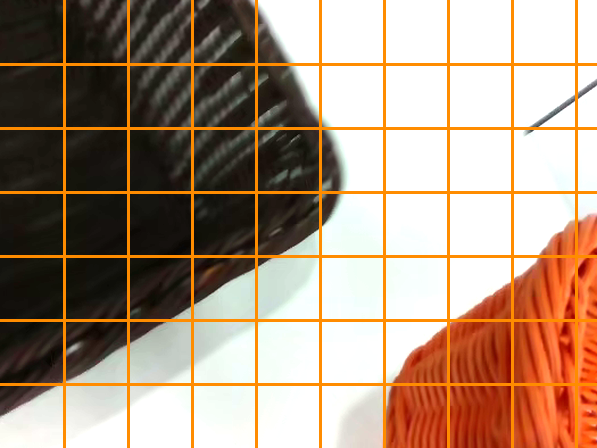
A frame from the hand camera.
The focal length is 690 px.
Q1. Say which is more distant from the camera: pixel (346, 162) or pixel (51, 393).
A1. pixel (346, 162)

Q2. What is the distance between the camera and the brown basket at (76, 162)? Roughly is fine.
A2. 0.35 metres

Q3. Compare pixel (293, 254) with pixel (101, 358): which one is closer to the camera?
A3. pixel (101, 358)

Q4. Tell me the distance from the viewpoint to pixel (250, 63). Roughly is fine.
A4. 0.33 metres

